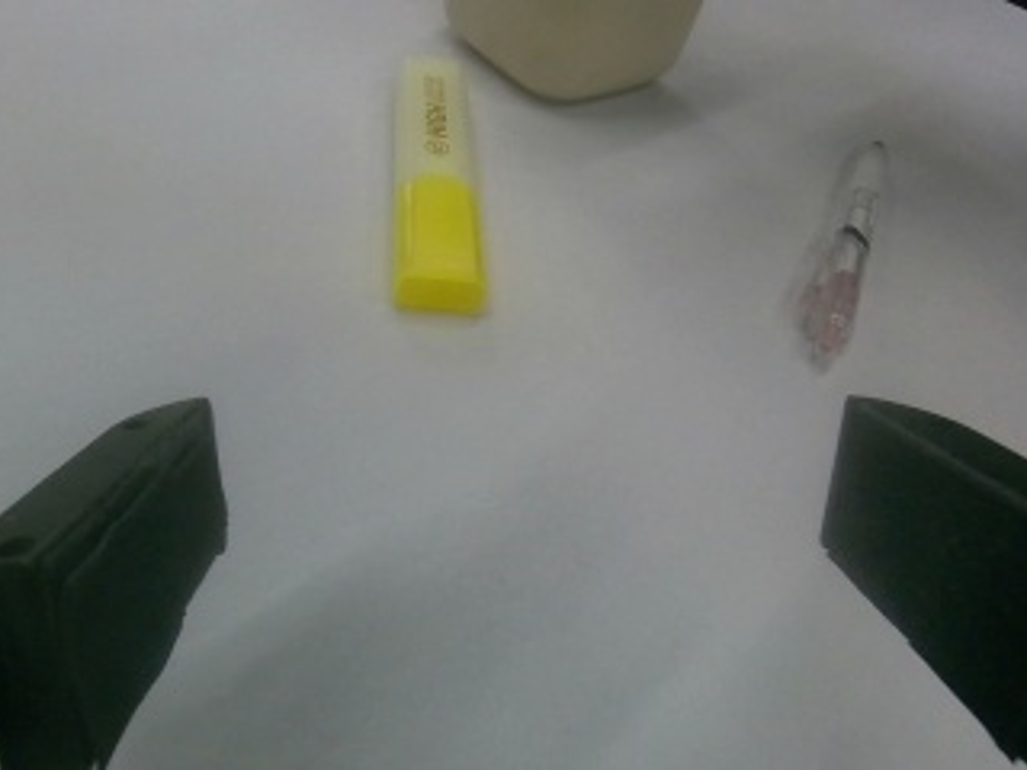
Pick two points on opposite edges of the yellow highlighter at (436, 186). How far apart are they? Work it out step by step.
True span ≈ 2.2 cm
Opposite edges: (396, 186), (473, 186)
Span in pixels = 473 - 396 = 77 px
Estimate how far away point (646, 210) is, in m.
0.234
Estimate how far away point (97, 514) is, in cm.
6.7
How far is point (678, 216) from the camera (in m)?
0.235
